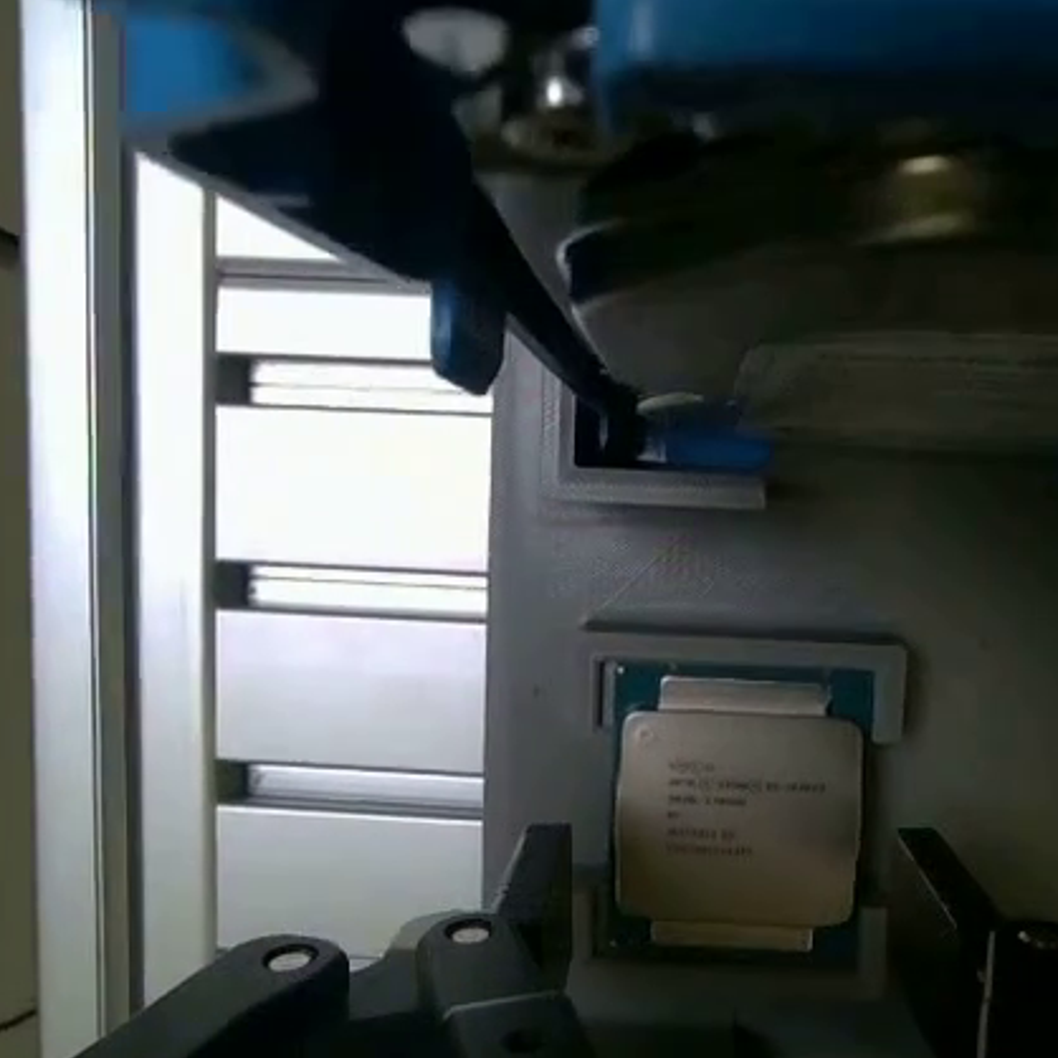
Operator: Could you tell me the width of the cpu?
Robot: 4.2 centimeters
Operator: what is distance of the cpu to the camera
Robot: 17.0 centimeters
